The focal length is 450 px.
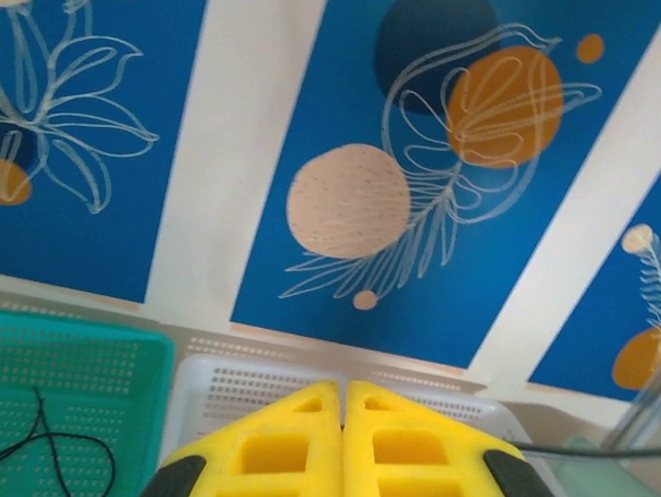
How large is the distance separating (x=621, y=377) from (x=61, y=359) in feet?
3.086

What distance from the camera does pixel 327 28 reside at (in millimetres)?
513

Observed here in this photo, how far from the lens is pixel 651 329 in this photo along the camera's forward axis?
2.569 feet

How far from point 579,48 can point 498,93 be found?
0.381 feet

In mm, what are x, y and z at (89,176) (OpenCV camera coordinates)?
(-302, -90, 556)

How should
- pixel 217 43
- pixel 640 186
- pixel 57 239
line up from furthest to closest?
pixel 640 186
pixel 57 239
pixel 217 43

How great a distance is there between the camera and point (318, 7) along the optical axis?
50.2cm

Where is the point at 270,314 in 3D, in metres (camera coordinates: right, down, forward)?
(-0.091, 0.100, 0.679)

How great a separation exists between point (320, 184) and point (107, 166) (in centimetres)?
26.8

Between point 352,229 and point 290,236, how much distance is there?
87 mm

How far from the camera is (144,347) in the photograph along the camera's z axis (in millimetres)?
620

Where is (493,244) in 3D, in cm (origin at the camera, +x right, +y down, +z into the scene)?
(24.6, -0.6, 66.8)

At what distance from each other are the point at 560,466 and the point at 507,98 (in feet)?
1.843

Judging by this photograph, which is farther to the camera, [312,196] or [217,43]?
[312,196]

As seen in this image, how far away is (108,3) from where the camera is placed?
477 millimetres

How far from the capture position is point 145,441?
0.499m

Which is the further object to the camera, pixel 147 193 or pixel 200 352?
pixel 200 352

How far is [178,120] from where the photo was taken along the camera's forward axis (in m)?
0.539

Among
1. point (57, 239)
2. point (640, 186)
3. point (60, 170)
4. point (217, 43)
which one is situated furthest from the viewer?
point (640, 186)

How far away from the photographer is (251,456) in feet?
0.239

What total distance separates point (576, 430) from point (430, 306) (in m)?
0.464

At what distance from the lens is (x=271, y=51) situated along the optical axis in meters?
0.517

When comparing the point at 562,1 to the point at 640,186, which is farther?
the point at 640,186
